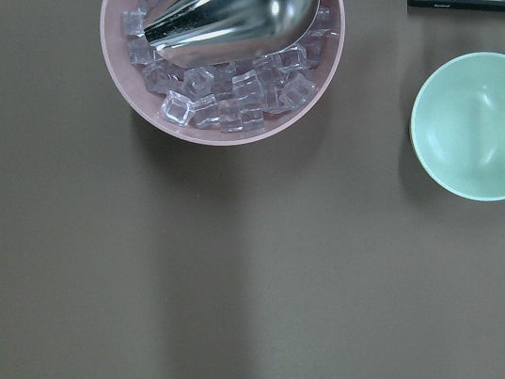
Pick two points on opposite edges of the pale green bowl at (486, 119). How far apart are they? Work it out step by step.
True span ≈ 13.5 cm
Opposite edges: (485, 53), (485, 200)
Span in pixels = 200 - 53 = 147 px
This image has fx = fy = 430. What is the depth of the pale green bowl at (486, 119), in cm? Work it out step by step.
Depth = focal length × true span / span in pixels = 430 × 13.5 / 147 = 39.5 cm
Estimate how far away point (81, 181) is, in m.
0.44
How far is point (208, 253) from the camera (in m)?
0.44
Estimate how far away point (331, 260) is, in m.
0.44
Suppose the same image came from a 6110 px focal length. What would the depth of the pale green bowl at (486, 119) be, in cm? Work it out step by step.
Depth = focal length × true span / span in pixels = 6110 × 13.5 / 147 = 561.1 cm
